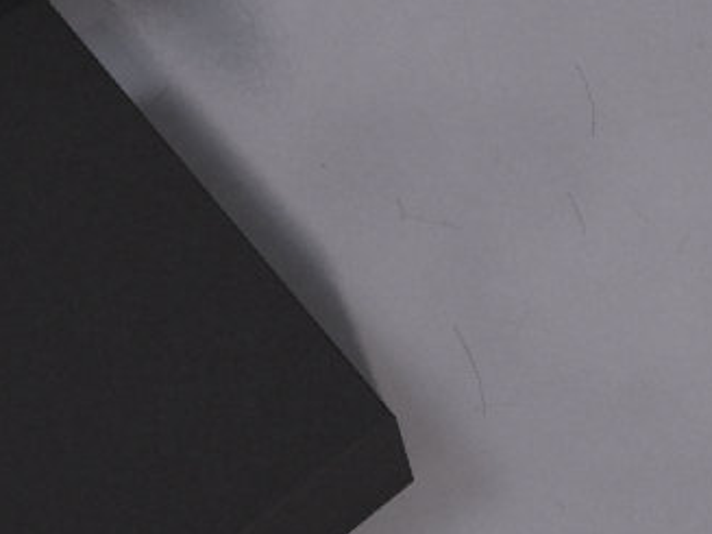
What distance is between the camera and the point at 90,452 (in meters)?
0.227

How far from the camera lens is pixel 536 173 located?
0.296m

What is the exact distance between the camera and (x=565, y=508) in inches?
10.01

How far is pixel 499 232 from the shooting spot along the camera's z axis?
0.289 meters

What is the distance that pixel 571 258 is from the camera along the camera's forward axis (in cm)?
28.3

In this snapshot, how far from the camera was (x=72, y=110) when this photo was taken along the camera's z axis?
0.266 m

